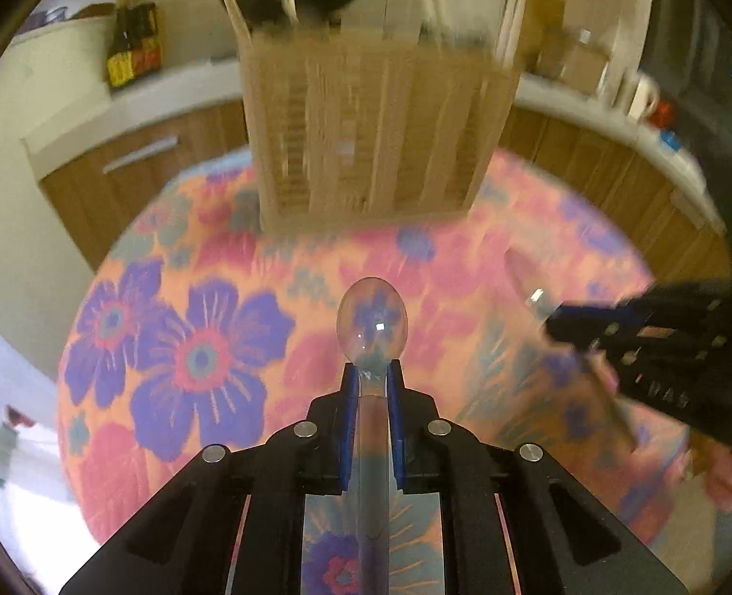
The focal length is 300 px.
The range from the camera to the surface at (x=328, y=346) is 17 centimeters.
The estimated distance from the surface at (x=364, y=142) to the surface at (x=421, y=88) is 5 centimeters.
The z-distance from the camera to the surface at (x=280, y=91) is 13 centimeters.
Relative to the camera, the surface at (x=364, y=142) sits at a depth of 17 centimeters.
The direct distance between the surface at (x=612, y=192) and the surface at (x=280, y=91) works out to 108 centimeters.
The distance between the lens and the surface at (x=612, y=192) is 70 centimeters.
